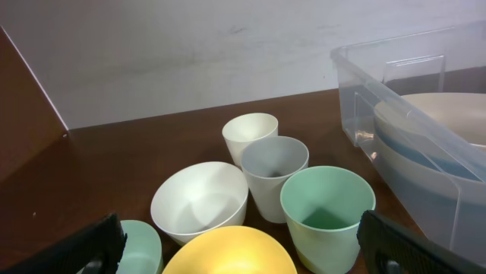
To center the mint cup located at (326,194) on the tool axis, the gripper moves 3.4 inches right and 3.6 inches down.
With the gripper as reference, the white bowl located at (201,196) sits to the left.
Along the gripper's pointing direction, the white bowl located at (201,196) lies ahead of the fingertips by 8.3 inches.
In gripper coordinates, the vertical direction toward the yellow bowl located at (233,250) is down.
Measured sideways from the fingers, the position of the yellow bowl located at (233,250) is 0.4 inches left.
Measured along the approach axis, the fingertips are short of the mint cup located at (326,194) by 5.2 inches.
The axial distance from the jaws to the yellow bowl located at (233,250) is 3.9 inches.
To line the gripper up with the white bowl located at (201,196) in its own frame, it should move 2.4 inches left and 6.3 inches down.
